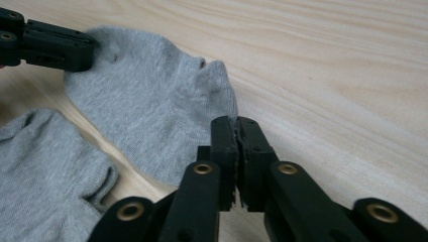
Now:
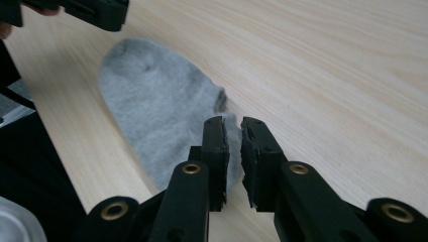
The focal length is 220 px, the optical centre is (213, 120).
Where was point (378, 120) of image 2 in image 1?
[322, 171]
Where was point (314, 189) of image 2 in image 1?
on the gripper
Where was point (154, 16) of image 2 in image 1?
hidden
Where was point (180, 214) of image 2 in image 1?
on the gripper
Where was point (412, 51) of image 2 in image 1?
[357, 53]
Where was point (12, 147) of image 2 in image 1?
out of view
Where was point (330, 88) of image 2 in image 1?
hidden
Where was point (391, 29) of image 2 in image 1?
[327, 25]
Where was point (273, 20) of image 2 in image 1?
[182, 38]
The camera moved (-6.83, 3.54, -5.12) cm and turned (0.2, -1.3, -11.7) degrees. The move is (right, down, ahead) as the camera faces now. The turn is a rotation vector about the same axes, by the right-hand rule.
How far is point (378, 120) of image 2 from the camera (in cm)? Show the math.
Same point in image 1: (322, 171)
Lens distortion: small
Without the rotation = (322, 171) rotated by (-0.2, 1.3, 11.7) degrees = (315, 194)
Shift in y = 194 − 120 = 74 px
Pixels from centre = 194 − 120 = 74 px
Depth = (focal length × move down − pixels from centre × move ahead) / shift = (220 × 3.54 − 74 × (-5.12)) / 74 = (778.8 − (-378.88)) / 74 = 1157.68 / 74 = 15.6 cm
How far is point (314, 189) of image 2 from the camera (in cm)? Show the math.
Same point in image 1: it moves with the camera, so can't triangulate
Depth ≈ 5.9 cm
